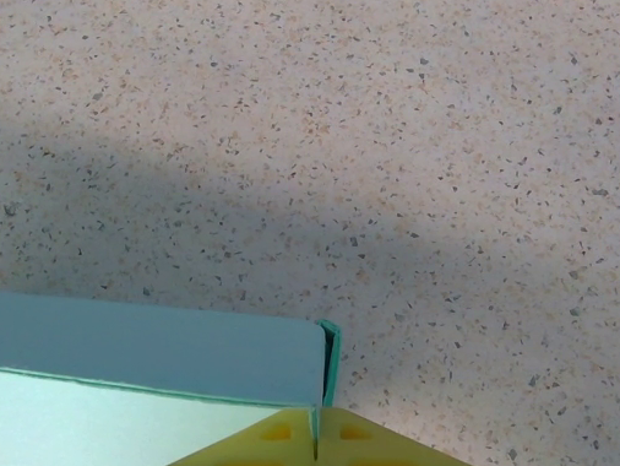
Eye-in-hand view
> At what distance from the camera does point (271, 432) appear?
0.079 m.
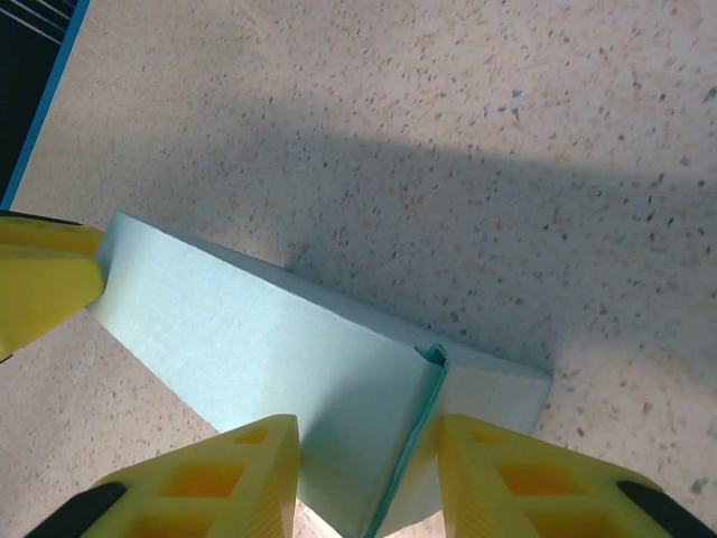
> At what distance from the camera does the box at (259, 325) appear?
0.113 m.
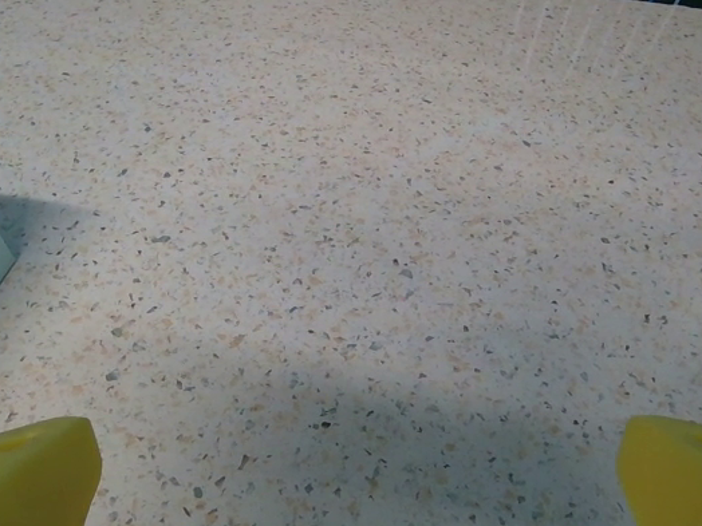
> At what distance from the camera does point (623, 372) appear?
0.189 m.
